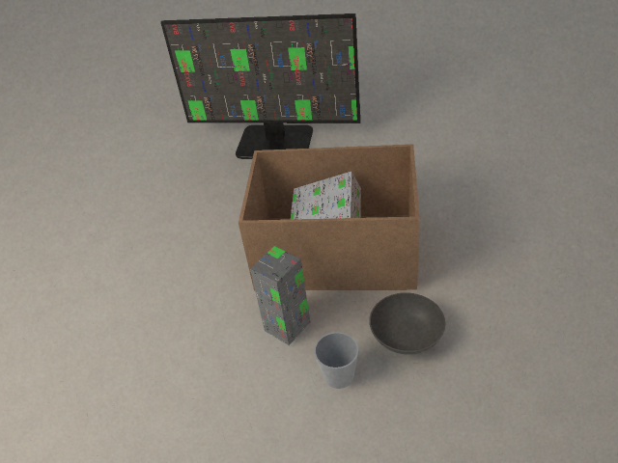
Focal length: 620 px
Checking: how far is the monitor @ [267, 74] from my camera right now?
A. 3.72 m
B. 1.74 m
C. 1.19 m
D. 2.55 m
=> B.
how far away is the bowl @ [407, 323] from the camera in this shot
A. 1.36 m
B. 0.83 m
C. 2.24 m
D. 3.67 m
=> A.
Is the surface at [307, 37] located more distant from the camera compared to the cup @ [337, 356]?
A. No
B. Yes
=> B.
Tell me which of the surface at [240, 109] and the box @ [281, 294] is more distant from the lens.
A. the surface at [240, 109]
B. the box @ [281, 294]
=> A.
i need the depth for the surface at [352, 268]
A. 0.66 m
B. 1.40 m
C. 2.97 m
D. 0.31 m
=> B.
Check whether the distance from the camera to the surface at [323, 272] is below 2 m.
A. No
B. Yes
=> B.
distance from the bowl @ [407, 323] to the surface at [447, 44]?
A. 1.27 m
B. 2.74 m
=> A.
